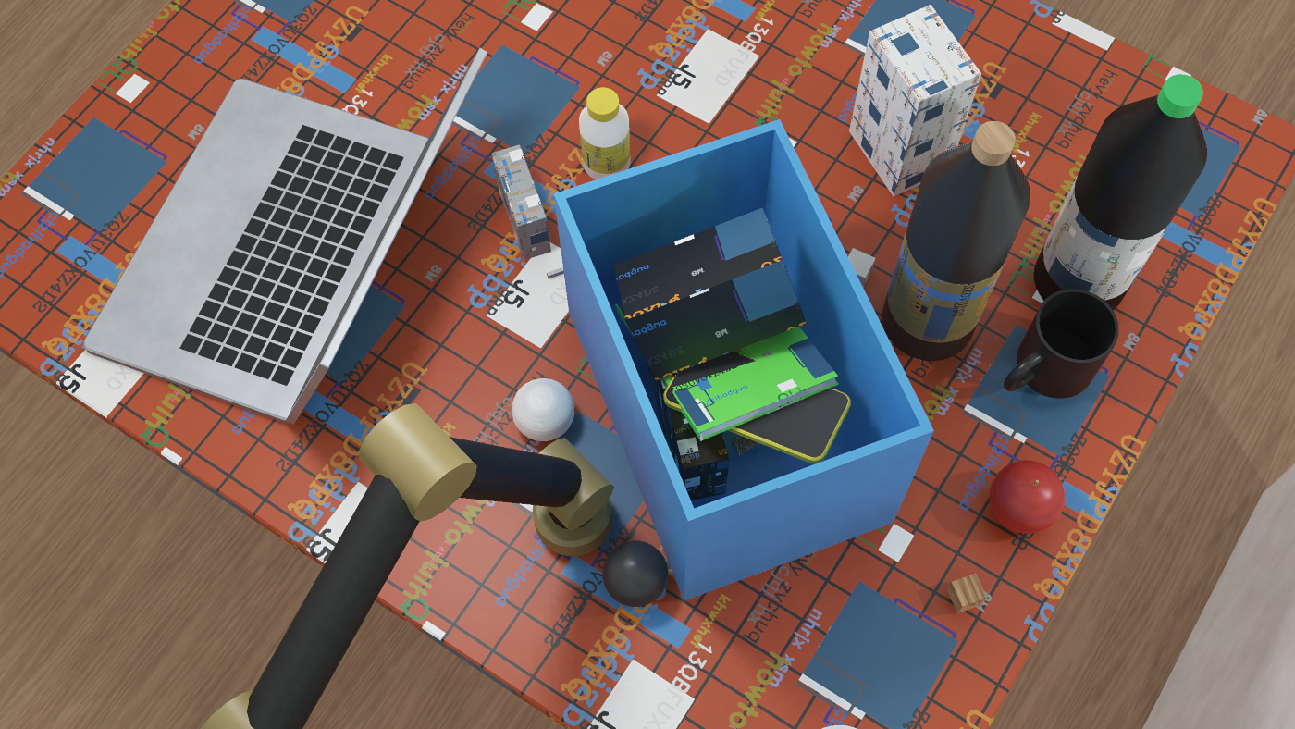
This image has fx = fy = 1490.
distance from camera to the box seen at 522,202:
139 cm.
distance from camera to the bottle seen at 604,134:
141 cm.
distance from camera to the point at 721,123:
151 cm.
distance from camera to the ball seen at 635,574:
126 cm.
